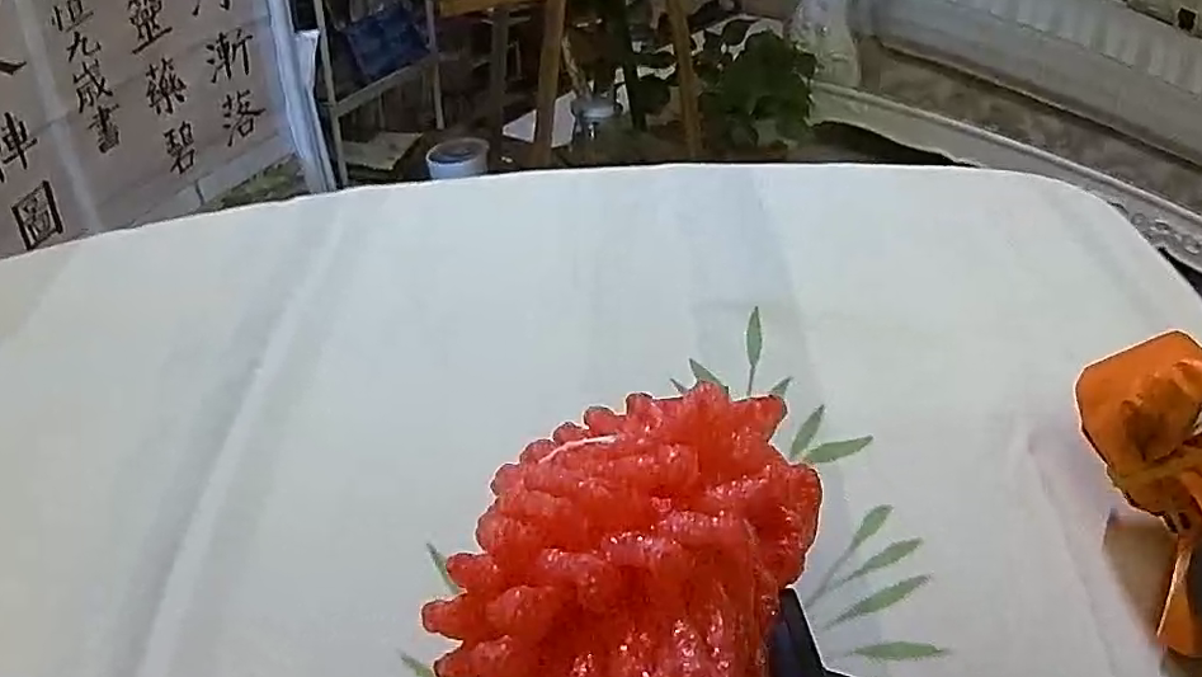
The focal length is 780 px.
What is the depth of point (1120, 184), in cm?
127.5
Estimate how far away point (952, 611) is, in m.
0.153
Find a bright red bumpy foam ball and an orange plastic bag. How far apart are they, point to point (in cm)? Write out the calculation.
Bright red bumpy foam ball: pixel (642, 544), depth ≈ 9.5 cm
Orange plastic bag: pixel (1186, 441), depth ≈ 12.9 cm
Gap in the image plane ≈ 10.9 cm
Depth gap = 12.9 − 9.5 = 3.4 cm
Total distance = √(gap in the image plane² + depth gap²) = √(10.9² + 3.4²) = 11.4 cm
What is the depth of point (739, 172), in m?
0.283
